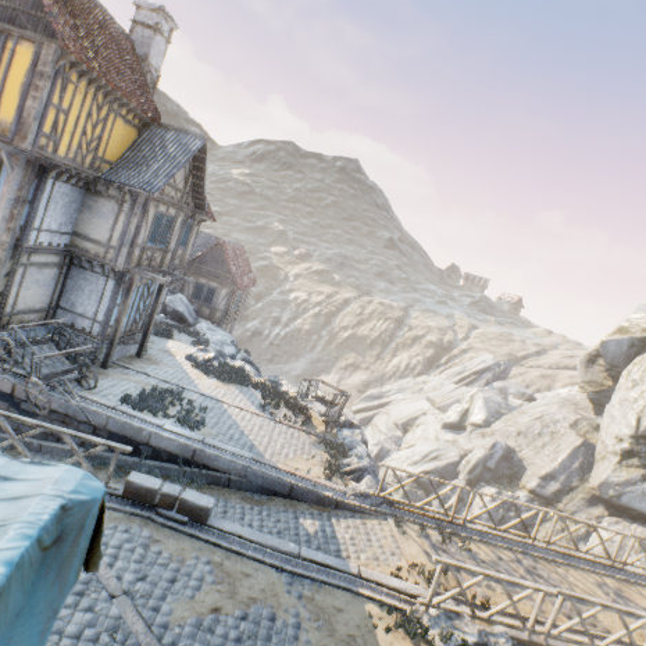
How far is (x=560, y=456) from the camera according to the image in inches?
1254

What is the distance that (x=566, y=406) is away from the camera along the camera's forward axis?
37139 millimetres

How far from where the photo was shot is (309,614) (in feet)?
30.4

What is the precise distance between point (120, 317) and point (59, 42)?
9435mm

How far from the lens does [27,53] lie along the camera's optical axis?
37.6 feet

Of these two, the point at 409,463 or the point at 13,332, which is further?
the point at 409,463

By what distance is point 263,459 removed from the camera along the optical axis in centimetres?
1445

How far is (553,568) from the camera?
14.5m

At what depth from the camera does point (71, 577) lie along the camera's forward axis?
4.93 meters

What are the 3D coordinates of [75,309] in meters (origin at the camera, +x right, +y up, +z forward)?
(-9.76, 0.60, 17.20)

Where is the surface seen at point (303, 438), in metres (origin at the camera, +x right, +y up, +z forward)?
(-0.79, -4.37, 17.67)

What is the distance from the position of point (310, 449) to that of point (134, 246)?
1007cm

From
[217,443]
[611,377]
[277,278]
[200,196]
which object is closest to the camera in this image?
[217,443]

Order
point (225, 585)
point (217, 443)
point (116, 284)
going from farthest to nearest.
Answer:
point (116, 284)
point (217, 443)
point (225, 585)

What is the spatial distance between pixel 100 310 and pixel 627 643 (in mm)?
18845

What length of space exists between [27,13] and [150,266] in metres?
9.33

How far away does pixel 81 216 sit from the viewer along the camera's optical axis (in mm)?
16227

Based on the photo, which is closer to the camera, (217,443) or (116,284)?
(217,443)

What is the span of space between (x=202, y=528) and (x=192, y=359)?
1253 centimetres

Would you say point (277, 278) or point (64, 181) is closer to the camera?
point (64, 181)

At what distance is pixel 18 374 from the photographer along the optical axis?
46.4ft

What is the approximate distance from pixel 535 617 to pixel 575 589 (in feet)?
13.3

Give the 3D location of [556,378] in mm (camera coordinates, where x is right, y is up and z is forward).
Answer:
(28672, -6559, 56827)
